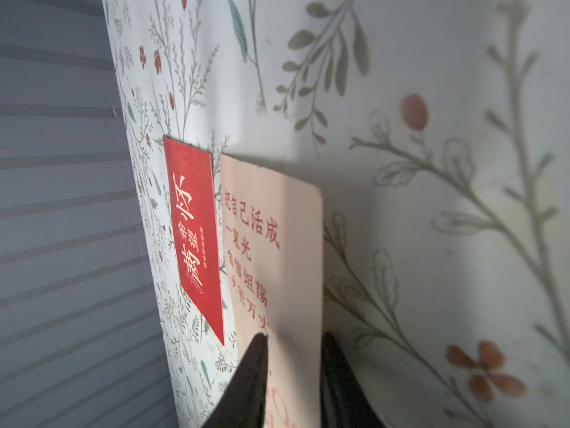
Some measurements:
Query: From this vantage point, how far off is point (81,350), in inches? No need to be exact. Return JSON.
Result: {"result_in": 16}
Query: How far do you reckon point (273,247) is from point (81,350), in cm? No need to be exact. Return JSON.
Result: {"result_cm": 49}
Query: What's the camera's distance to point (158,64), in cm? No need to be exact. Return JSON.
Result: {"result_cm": 18}
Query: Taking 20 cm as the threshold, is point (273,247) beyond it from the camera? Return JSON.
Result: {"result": false}
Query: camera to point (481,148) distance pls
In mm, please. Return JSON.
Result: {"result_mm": 46}
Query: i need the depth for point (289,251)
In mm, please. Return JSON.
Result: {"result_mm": 90}
